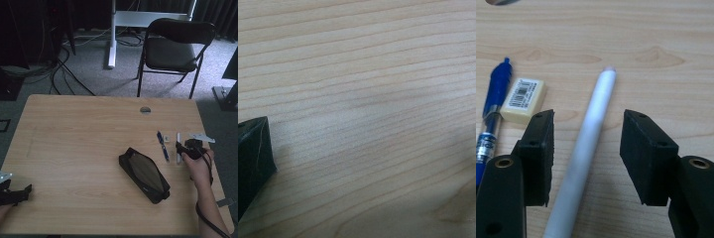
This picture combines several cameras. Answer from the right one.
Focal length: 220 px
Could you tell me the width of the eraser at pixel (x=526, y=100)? ~2.5 cm
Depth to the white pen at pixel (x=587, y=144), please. ~12.8 cm
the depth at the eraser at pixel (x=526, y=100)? ~14.5 cm
